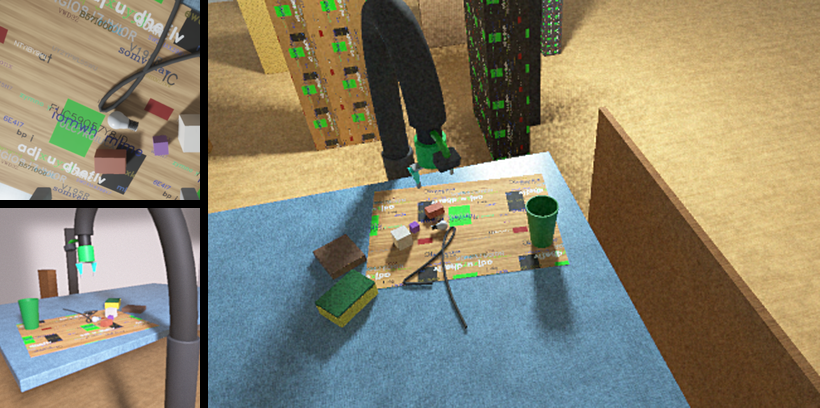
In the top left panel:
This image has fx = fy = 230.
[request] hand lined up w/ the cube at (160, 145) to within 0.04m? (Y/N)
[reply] N
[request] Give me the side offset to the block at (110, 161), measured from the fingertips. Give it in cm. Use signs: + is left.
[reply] +2.1
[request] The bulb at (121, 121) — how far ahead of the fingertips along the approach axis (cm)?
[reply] 16.1
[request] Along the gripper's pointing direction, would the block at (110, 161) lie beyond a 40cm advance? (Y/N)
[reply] N
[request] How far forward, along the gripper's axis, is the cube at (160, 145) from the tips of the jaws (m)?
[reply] 0.164
